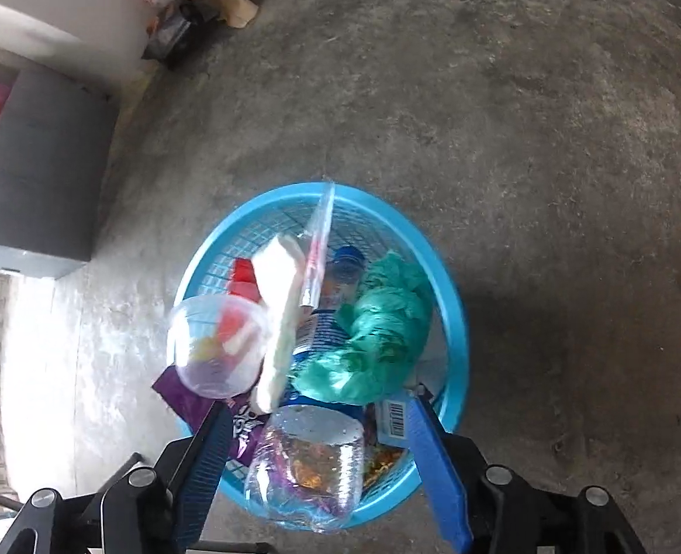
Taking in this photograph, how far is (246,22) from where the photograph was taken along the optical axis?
28.21 inches

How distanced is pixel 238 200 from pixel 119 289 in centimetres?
40.4

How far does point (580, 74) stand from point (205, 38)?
0.900m

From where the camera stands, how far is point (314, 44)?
1.933 feet

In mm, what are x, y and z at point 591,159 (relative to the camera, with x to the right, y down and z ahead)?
(311, -154, 350)

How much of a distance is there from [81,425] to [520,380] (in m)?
1.062

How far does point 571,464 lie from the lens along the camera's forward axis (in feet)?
0.994

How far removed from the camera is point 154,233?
0.696 meters

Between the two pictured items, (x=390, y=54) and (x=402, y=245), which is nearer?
(x=402, y=245)

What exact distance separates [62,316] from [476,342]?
1164mm

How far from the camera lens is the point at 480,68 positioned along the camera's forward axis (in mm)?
435

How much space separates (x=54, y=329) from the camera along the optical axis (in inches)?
36.81

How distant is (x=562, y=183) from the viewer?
14.34 inches

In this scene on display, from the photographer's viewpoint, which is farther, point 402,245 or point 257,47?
point 257,47

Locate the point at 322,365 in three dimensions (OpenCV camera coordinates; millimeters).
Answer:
(-9, 45, 180)

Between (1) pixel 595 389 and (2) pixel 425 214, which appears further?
(2) pixel 425 214

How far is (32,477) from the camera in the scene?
101.6cm
